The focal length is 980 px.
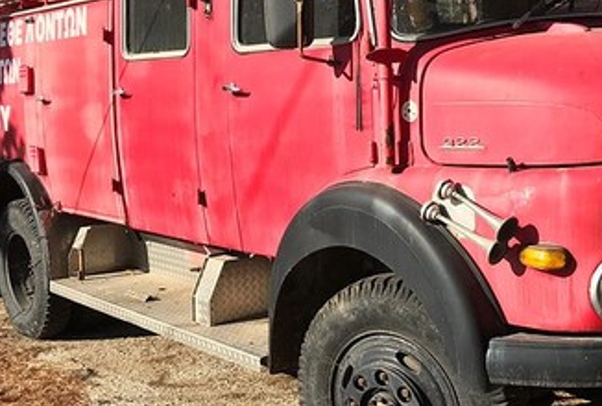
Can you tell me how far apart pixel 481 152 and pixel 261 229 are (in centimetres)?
139

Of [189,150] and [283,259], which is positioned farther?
[189,150]

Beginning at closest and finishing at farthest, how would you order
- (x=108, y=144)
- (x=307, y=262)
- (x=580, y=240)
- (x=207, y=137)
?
(x=580, y=240)
(x=307, y=262)
(x=207, y=137)
(x=108, y=144)

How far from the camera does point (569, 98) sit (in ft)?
10.3

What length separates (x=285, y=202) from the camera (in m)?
4.28

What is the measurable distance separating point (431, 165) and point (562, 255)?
0.67 m

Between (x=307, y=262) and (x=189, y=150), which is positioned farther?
(x=189, y=150)

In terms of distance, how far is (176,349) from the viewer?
6.21m

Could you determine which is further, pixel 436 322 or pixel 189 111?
pixel 189 111

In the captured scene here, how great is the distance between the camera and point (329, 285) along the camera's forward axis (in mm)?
4070

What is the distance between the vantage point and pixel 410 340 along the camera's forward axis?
11.5 feet

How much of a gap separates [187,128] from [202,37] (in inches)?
18.5

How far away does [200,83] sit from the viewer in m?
4.77

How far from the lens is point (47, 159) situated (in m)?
6.44

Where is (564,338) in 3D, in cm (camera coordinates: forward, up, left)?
(313, -44, -85)

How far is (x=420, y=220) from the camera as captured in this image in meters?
3.39

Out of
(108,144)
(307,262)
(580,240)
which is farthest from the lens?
(108,144)

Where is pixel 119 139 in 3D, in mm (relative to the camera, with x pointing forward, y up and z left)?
(5542, 362, 1029)

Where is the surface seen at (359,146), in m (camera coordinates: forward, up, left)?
(3.87, 0.22, -0.23)

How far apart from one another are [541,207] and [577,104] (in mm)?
353

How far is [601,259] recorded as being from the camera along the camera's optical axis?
304 cm

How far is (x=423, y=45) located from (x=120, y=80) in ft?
7.52

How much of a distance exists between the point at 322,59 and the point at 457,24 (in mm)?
573
